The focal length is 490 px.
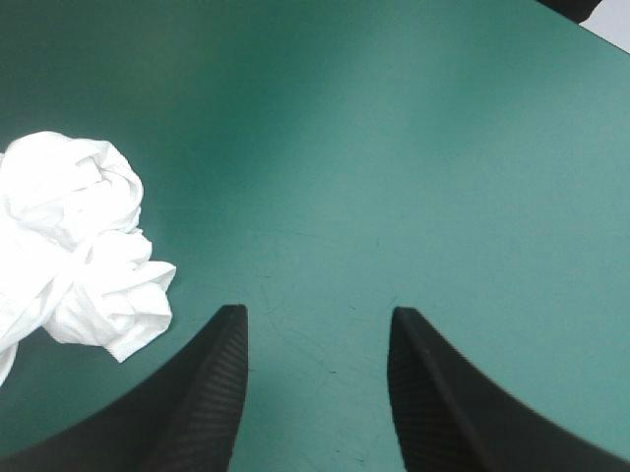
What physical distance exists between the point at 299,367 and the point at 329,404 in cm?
3.8

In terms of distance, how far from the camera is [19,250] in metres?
0.383

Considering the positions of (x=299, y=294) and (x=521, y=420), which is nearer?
(x=521, y=420)

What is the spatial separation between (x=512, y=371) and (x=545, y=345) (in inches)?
1.62

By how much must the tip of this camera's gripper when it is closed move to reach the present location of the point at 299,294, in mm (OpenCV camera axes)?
(-13, 38, 296)

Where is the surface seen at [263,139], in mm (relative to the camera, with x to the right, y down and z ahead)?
(-49, -72, 469)

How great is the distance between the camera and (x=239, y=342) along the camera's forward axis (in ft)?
0.352

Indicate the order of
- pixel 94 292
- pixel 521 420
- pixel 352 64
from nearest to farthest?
pixel 521 420, pixel 94 292, pixel 352 64

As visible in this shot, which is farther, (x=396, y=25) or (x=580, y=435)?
(x=396, y=25)

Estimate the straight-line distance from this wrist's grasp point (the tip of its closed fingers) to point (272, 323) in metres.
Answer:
0.293

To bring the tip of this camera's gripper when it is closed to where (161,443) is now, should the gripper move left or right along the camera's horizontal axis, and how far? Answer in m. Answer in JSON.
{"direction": "left", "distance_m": 0.021}

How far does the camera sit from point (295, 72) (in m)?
0.501

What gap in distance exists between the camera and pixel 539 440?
6.7 cm

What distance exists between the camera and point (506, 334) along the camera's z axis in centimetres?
43.5

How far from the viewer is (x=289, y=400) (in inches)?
15.41

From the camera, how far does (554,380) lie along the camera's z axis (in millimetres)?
427

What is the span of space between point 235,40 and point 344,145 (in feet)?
0.520

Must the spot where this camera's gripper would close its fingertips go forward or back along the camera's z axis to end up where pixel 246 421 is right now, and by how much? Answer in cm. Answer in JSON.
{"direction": "forward", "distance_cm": 26.1}

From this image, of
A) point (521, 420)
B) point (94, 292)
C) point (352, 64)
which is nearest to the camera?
point (521, 420)

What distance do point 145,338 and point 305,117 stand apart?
251 mm

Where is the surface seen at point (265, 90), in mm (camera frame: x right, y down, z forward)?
(-48, -123, 488)

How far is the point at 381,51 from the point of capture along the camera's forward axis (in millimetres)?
525

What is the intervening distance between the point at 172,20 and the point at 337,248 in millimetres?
291

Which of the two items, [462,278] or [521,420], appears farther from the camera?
[462,278]

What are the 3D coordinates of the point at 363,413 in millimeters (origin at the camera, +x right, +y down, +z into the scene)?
(41, 163, 397)

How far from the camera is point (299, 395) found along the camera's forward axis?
0.393 m

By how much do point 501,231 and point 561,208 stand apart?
0.071 m
